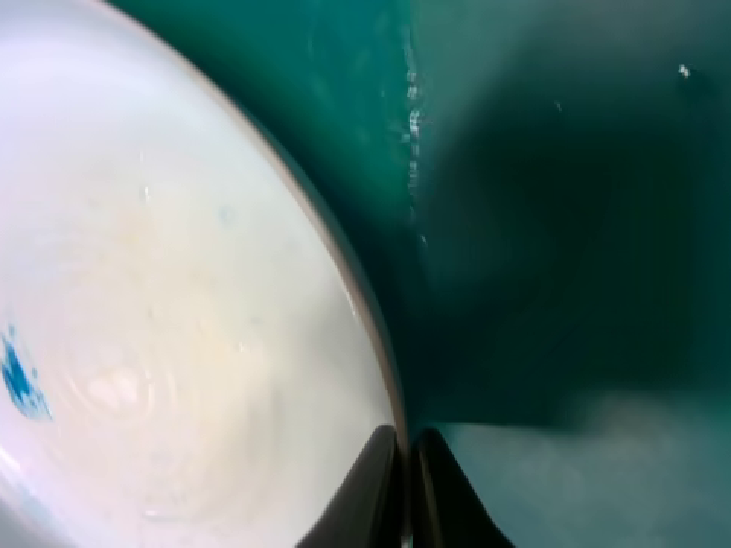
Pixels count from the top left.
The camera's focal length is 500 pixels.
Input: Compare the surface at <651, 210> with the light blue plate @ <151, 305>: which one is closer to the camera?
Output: surface at <651, 210>
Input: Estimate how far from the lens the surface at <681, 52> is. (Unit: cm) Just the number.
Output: 7.0
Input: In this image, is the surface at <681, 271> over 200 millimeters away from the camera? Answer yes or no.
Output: no
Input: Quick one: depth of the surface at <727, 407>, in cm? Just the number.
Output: 8.2
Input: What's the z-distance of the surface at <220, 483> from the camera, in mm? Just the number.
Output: 127
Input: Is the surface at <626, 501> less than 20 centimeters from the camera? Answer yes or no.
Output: yes
